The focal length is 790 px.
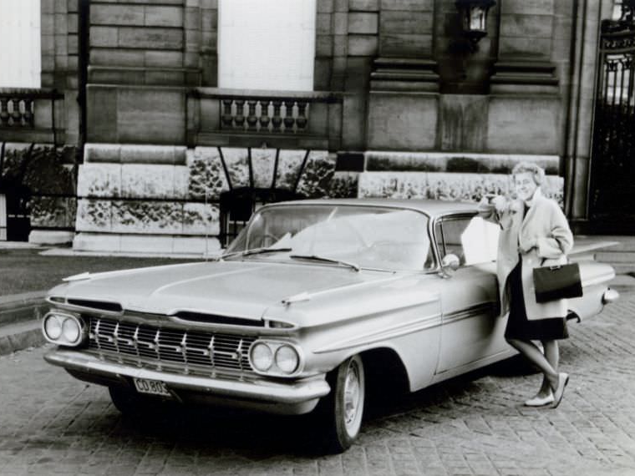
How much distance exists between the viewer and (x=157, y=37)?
1304cm

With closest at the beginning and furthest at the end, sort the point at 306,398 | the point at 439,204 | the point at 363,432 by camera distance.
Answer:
the point at 306,398, the point at 363,432, the point at 439,204

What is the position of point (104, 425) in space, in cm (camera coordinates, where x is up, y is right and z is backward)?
(-119, -135, -503)

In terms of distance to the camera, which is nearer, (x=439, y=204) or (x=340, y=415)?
(x=340, y=415)

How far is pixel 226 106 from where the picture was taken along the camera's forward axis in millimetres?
13283

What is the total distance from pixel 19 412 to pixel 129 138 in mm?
8349

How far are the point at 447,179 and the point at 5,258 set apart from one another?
6.91 meters

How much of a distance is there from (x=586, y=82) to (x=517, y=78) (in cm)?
144

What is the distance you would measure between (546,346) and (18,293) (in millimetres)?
5489

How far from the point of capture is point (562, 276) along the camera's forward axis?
17.4 feet

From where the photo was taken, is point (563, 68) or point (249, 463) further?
point (563, 68)

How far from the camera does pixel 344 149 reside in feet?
43.6

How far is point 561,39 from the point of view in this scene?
1316 cm

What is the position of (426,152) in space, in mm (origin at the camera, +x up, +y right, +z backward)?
(1389, 1768, -12786)

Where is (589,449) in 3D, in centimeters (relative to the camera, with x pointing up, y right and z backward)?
(-125, 161, -465)

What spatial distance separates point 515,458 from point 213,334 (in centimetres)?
186

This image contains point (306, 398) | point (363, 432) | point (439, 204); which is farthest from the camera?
point (439, 204)

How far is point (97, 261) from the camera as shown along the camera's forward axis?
11552 mm

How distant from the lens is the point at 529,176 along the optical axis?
5.52 meters

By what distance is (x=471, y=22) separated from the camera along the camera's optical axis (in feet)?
41.0

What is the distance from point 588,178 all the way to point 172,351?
10.7 m

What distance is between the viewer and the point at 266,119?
522 inches
